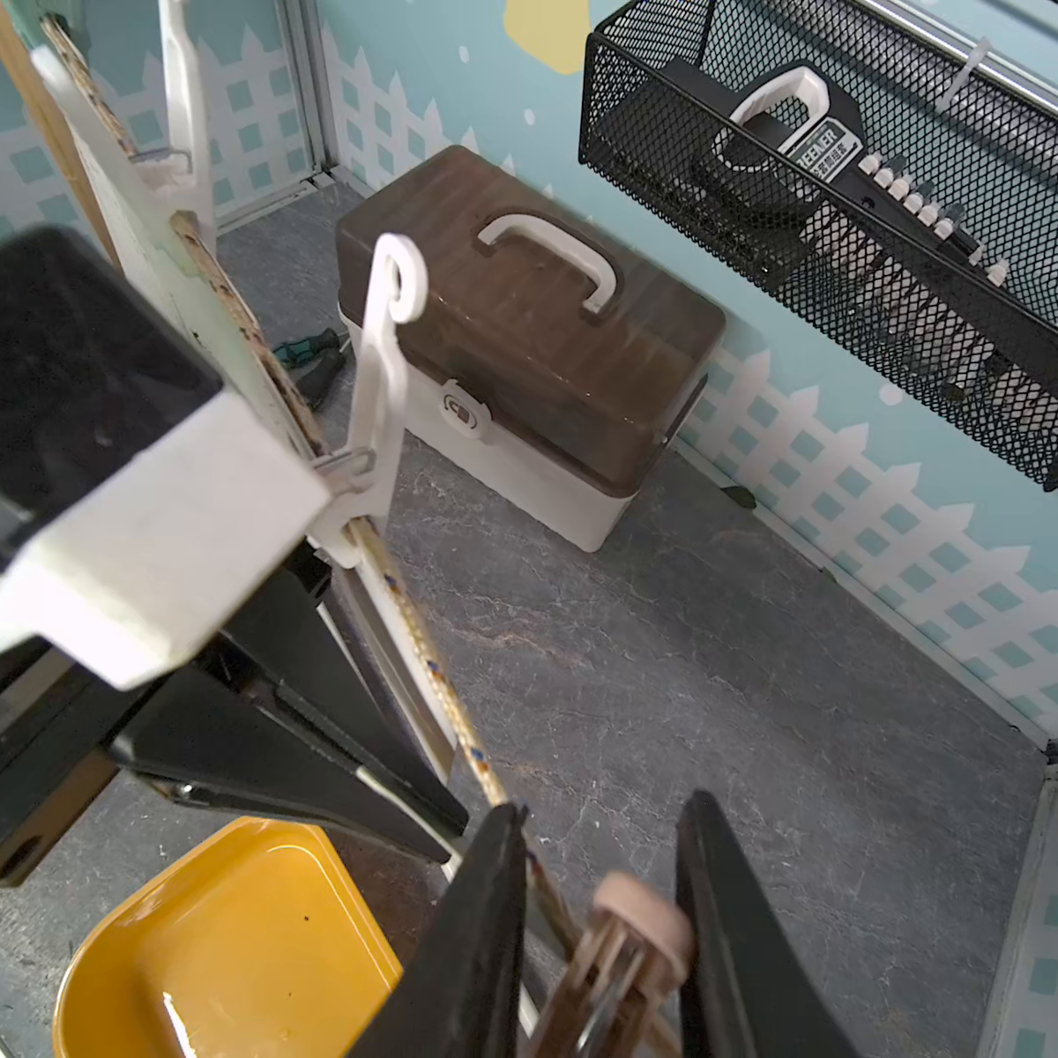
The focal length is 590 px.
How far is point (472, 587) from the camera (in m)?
0.594
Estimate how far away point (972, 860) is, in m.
0.577
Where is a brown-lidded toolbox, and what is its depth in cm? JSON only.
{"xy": [556, 346], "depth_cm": 47.5}
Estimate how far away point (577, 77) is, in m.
0.572
